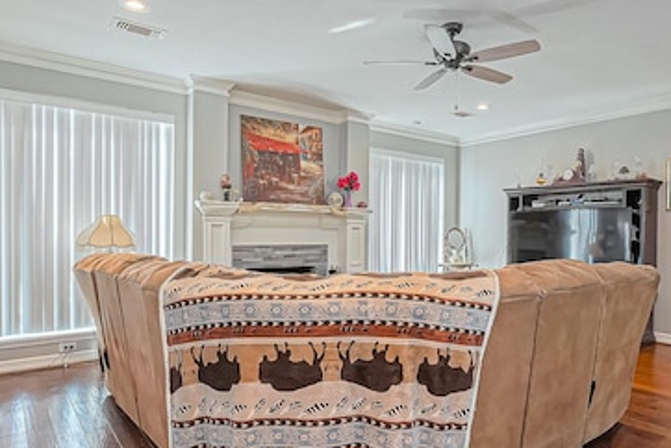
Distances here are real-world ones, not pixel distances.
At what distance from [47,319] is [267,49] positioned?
290cm

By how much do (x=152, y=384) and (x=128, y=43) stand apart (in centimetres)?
289

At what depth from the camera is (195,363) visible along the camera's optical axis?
183 centimetres

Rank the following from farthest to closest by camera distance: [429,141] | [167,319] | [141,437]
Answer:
[429,141] > [141,437] > [167,319]

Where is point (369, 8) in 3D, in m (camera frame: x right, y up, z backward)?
(0.25, 1.39, -3.25)

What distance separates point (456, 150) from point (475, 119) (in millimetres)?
1274

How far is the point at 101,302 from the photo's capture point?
126 inches

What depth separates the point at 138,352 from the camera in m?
2.55

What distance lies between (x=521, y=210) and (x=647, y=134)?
1.65m

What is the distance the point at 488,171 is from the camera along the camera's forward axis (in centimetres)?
690

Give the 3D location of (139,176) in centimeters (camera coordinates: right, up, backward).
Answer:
(-175, 43, -502)

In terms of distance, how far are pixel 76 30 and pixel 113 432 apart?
2.83 metres

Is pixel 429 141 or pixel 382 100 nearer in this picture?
pixel 382 100

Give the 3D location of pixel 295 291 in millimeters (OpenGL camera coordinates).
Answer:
(-123, -239, -1782)

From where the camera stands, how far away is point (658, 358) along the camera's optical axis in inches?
163

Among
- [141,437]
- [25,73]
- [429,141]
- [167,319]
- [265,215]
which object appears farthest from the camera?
[429,141]

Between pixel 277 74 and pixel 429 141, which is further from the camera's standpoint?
pixel 429 141

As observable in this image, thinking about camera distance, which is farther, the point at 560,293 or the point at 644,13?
the point at 644,13

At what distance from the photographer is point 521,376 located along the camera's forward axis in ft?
6.12

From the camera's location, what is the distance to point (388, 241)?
22.1 ft

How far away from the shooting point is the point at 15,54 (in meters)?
4.47

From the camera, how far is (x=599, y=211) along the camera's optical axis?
508 centimetres

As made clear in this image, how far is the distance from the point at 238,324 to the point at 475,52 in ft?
9.37
